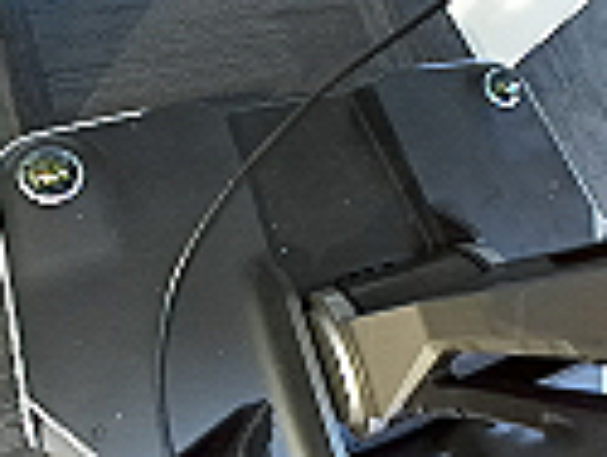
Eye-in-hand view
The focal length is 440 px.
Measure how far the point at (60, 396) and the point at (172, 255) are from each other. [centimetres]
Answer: Just about 14.6 cm.
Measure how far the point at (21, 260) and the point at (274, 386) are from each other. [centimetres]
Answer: Just about 24.8 cm.
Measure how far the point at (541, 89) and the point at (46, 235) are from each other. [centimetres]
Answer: Just about 98.1 cm.
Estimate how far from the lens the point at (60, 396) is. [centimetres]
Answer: It's 35.9 cm away.
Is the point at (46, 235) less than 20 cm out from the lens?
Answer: No.
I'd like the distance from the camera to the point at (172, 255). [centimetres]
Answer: The point at (172, 255) sits about 41.9 cm away.
